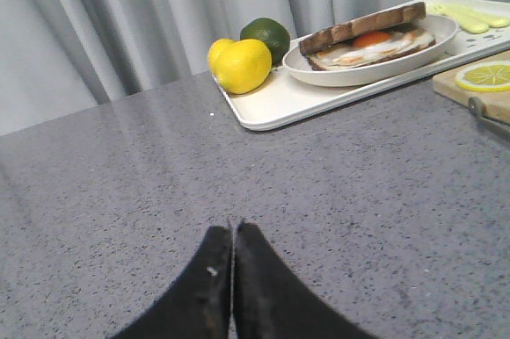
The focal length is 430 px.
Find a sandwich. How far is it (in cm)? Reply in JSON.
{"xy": [382, 36], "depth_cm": 50.0}
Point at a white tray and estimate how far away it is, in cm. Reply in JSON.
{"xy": [284, 101], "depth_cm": 50.1}
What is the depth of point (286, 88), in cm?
53.6
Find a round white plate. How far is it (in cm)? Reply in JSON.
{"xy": [444, 27], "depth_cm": 50.3}
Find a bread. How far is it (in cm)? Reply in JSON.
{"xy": [385, 18], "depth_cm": 48.6}
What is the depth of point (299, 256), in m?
0.270
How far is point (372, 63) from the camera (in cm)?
46.7
